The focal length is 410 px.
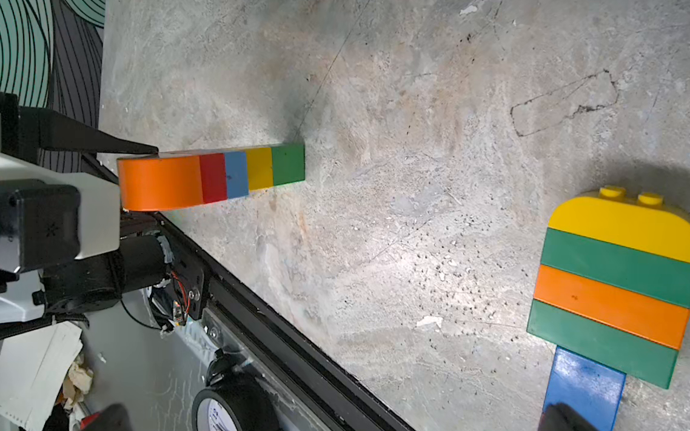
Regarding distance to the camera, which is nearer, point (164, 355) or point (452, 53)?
point (452, 53)

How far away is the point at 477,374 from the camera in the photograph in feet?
0.960

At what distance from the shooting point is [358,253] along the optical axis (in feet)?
1.130

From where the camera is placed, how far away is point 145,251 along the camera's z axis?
50.2 cm

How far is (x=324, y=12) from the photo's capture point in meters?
0.340

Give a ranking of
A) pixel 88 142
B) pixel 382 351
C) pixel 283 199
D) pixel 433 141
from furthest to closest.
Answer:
pixel 283 199 > pixel 382 351 > pixel 433 141 > pixel 88 142

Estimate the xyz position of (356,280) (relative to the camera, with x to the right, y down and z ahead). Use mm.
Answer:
(10, 51, 349)

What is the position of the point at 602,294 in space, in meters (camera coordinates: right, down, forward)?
(0.128, 0.036, 0.213)

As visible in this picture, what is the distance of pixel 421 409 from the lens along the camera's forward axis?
32.4 cm

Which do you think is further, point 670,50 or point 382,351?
point 382,351

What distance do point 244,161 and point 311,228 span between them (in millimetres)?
98

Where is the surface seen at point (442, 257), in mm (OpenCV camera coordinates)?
(69, 27, 299)

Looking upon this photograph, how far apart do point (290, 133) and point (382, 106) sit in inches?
4.06

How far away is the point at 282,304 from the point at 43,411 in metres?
0.651

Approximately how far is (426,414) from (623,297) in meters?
0.170

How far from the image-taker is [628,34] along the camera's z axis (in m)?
0.219

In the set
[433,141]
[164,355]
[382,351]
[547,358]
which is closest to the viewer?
[547,358]

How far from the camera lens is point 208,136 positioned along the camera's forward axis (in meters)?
0.459

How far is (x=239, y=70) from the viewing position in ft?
1.357

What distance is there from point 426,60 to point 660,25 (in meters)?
0.129

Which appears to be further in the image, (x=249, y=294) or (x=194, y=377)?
(x=194, y=377)

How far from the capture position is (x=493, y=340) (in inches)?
11.13

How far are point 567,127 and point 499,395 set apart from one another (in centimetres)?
16.7
